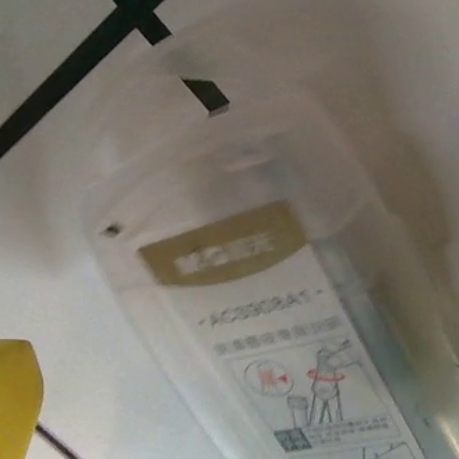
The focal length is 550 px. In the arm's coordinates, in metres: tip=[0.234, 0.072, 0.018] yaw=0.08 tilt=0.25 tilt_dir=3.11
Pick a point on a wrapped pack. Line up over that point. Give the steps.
Wrapped pack: at (265, 311)
Where the gripper would land: (304, 366)
Offset right in the image ≈ -0.004 m
Offset up in the image ≈ 0.017 m
Image right, in the arm's axes = (cos(yaw), sin(yaw)) = (cos(0.08), sin(0.08)) = (0.997, 0.080)
Image up, in the arm's axes = (-sin(yaw), cos(yaw)) = (-0.080, 0.997)
Move = offset right × image right + offset up × image up = -0.004 × (0.997, 0.080) + 0.017 × (-0.080, 0.997) = (-0.005, 0.017) m
Goal = tip + move = (0.234, 0.072) + (-0.005, 0.017) = (0.229, 0.089) m
Length of the move = √((-0.005)² + 0.017²) = 0.018 m
Lined up already (within 0.02 m)? 0.018 < 0.02, so yes
